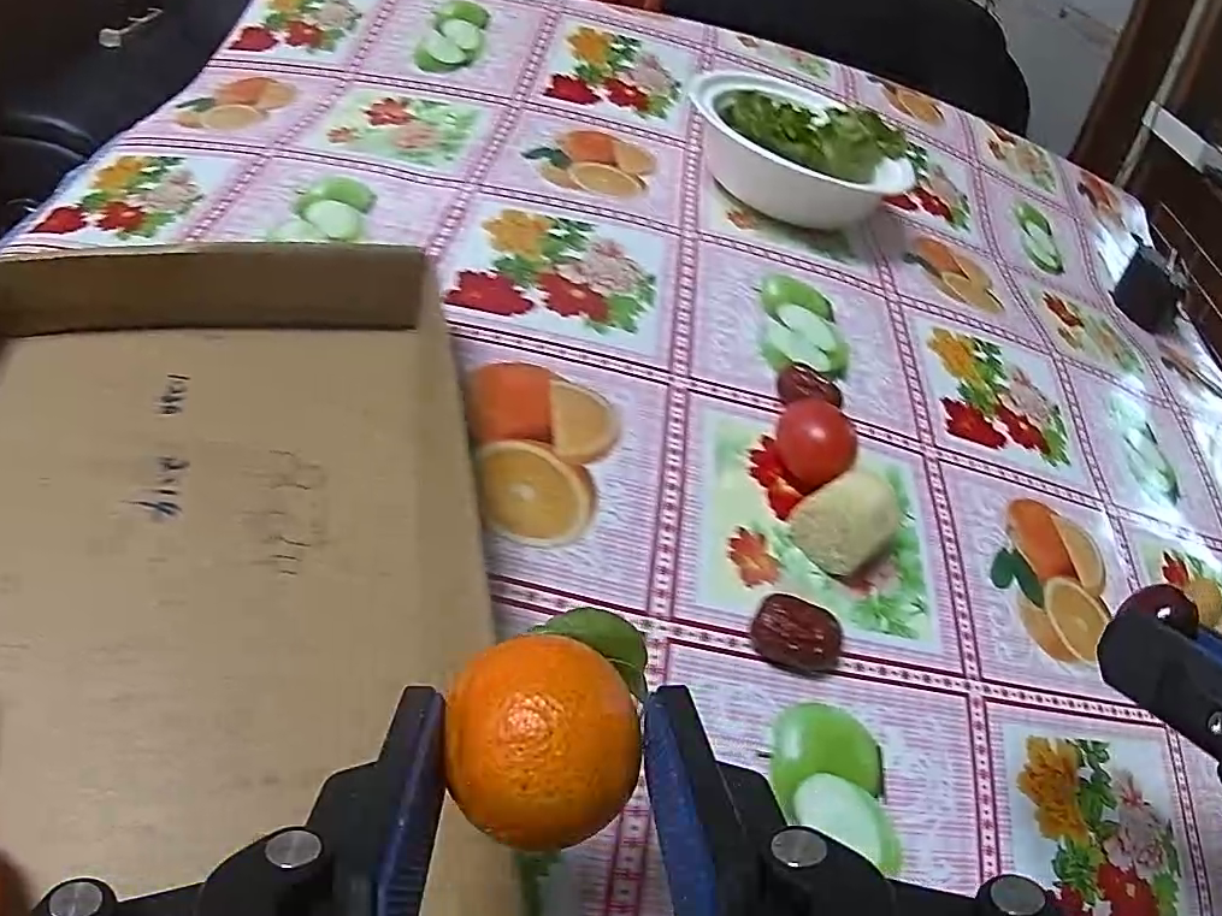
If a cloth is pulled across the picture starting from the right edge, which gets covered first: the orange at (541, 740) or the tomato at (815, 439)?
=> the tomato
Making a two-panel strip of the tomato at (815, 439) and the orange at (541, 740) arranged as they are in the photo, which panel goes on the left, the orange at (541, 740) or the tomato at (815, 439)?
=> the orange
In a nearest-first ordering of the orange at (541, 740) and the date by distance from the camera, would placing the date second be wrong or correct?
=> correct
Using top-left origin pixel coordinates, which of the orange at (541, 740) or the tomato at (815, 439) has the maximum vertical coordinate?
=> the orange
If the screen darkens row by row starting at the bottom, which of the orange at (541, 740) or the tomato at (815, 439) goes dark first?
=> the orange
